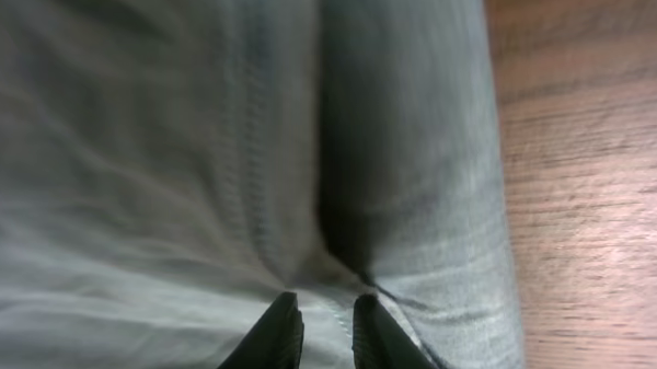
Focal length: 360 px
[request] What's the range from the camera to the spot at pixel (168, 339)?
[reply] The camera is 132 mm from the spot at pixel (168, 339).
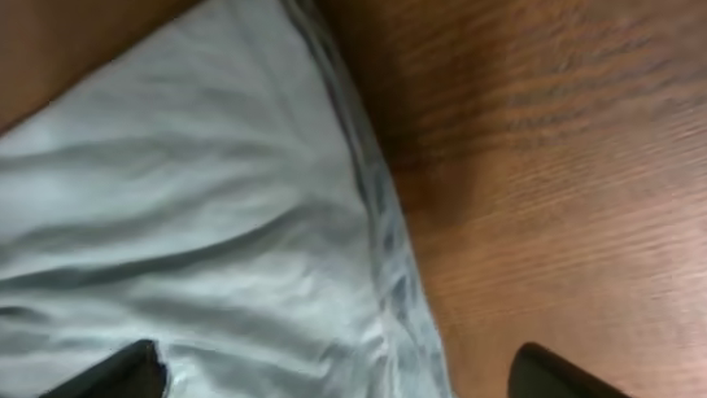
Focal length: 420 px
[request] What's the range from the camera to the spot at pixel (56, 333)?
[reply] The camera is 227 mm from the spot at pixel (56, 333).
